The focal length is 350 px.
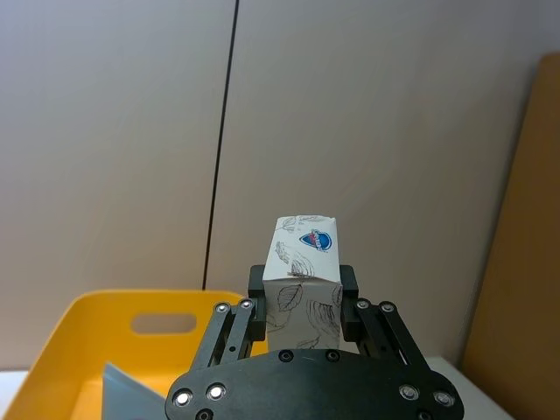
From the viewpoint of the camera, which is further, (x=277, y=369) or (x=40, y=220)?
(x=40, y=220)

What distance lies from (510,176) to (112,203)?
57.3 centimetres

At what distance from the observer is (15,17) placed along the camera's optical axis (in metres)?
0.35

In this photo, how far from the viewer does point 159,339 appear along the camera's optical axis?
0.44 meters

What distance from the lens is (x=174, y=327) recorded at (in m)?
0.46

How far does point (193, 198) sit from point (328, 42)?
26.2 cm

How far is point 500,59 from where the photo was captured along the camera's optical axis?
0.50 m

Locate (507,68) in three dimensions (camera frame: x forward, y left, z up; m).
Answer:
(0.507, -0.336, 0.211)

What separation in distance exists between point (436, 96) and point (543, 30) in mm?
200

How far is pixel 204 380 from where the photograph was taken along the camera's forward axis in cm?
11.3

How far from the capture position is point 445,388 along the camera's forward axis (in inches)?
4.24

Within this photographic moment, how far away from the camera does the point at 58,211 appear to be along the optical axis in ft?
1.31

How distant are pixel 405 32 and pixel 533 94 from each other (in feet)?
0.72

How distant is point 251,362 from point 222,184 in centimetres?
33.9

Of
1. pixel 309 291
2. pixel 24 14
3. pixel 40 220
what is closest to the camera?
pixel 309 291

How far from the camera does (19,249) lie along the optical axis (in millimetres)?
396

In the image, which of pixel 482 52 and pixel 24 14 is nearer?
pixel 24 14

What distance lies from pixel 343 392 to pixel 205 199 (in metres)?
0.36

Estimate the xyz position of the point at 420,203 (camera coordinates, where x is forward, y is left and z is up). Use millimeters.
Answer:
(519, -210, 10)

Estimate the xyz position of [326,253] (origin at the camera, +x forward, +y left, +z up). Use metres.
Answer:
(0.162, -0.021, -0.020)

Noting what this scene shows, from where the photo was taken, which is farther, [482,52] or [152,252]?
[482,52]

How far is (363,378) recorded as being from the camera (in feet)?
0.37

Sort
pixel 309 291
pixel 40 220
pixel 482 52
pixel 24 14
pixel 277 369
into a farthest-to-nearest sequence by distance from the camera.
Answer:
pixel 482 52 > pixel 40 220 > pixel 24 14 > pixel 309 291 > pixel 277 369
